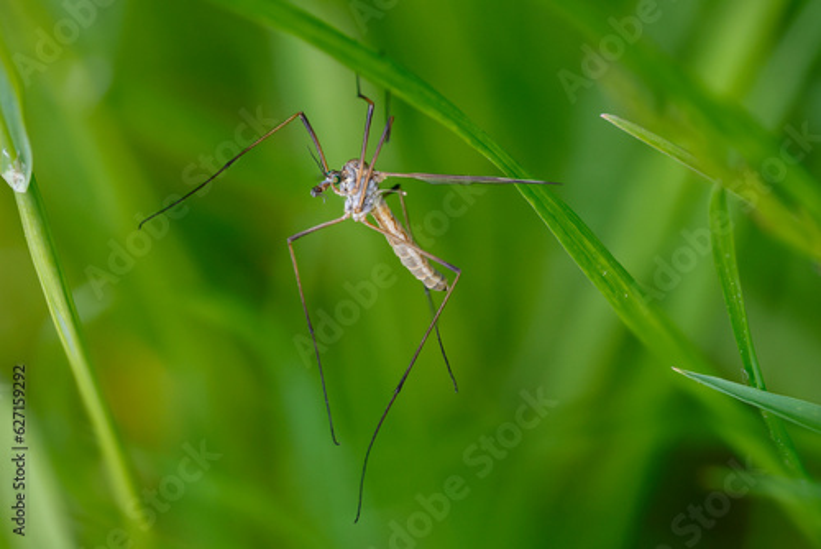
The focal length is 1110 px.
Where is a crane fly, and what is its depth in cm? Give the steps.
Position in the image: (383, 224)
Edge pixels: (357, 86), (357, 520)
Size in pixels = 520 - 86 = 434 px
True size: about 4.4 cm
Depth = focal length * true size / size in pixels = 1110 * 4.4 / 434 = 11.3 cm
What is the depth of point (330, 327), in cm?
12.7
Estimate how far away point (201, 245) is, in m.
0.130
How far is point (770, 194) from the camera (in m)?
0.093
